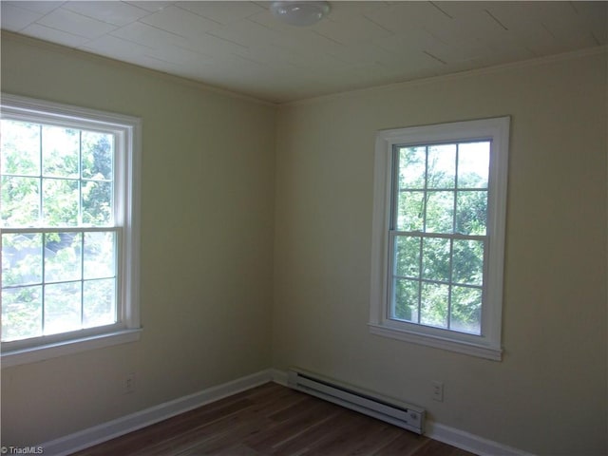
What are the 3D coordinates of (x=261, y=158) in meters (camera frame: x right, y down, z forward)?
(-0.38, -0.62, 4.08)

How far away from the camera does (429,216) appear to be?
331 centimetres

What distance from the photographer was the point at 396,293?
11.5 ft

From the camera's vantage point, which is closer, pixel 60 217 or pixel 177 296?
pixel 60 217

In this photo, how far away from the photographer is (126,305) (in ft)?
10.5

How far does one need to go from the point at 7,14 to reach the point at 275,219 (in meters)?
2.51

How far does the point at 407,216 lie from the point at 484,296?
2.63ft

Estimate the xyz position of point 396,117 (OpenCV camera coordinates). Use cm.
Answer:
(69, -83, 342)

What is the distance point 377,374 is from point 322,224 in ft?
4.21

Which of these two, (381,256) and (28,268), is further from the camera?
(381,256)

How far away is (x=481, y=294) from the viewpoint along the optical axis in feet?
10.1

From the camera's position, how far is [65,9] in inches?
86.8

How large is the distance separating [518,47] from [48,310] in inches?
126

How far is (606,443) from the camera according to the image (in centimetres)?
260

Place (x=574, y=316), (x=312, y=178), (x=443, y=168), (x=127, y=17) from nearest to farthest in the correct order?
(x=127, y=17) < (x=574, y=316) < (x=443, y=168) < (x=312, y=178)

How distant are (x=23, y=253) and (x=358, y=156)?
2.41 metres

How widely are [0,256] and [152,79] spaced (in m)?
1.52

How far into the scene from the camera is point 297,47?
262 centimetres

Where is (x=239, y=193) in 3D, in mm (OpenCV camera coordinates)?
(-548, -296, 3906)

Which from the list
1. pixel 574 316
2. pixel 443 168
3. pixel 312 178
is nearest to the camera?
pixel 574 316

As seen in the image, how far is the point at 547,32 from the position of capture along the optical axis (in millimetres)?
2361

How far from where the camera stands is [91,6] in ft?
7.07

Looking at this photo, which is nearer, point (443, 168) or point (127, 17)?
point (127, 17)
